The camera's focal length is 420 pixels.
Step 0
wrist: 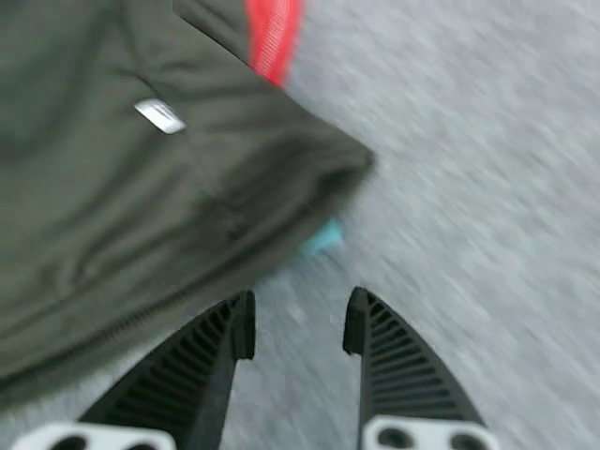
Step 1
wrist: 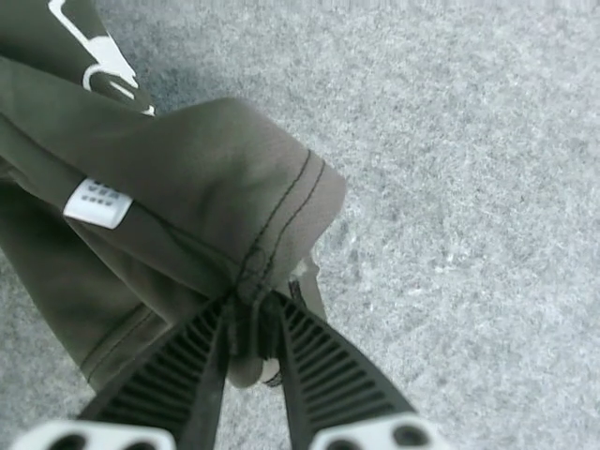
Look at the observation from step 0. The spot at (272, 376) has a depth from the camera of 19.7cm.
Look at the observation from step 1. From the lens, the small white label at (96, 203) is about 13.8cm away.
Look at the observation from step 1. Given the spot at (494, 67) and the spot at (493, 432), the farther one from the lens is the spot at (494, 67).
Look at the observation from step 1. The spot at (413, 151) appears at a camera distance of 25.0cm.
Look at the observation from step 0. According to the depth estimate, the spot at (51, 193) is 23.2cm from the camera.
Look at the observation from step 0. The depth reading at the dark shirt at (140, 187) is 22.9cm.
